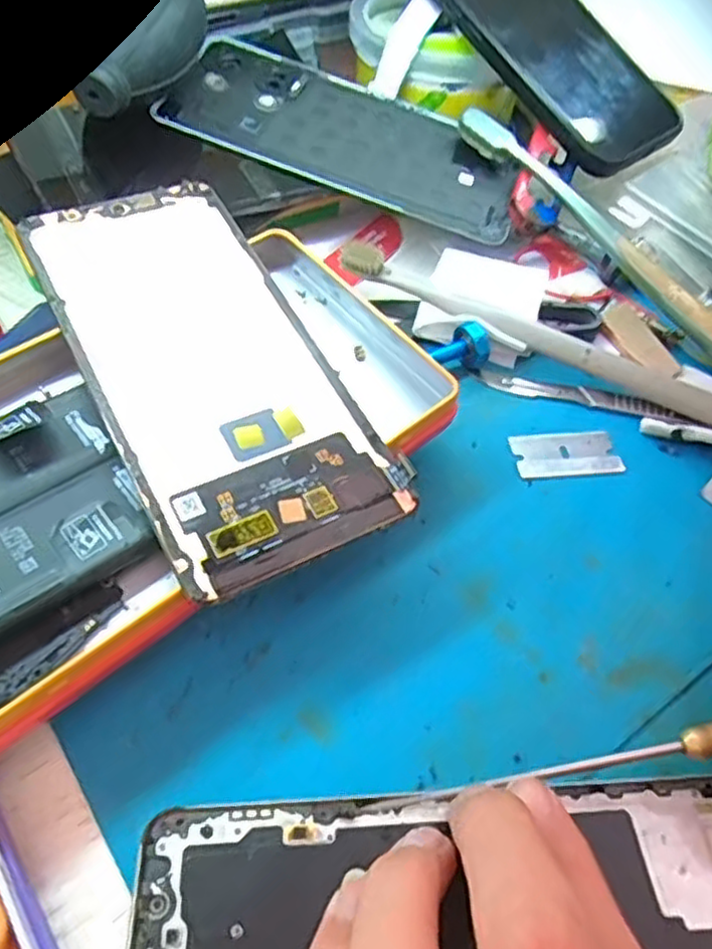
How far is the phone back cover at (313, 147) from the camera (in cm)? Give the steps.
Edge pixels: (160, 99), (511, 228)
Actual span ≈ 16.3 cm
Apparent span = sqrt((511 - 160)^2 + (228 - 99)^2) = 374 px
Focal length ≈ 700 px
Depth = focal length * actual span / apparent span = 700 * 16.3 / 374 = 30.5 cm
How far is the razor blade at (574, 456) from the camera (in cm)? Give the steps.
Edge pixels: (515, 466), (621, 458)
Actual span ≈ 3.8 cm
Apparent span = sqrt((621 - 515)^2 + (466 - 458)^2) = 106 px
Depth = focal length * actual span / apparent span = 700 * 3.8 / 106 = 25.1 cm
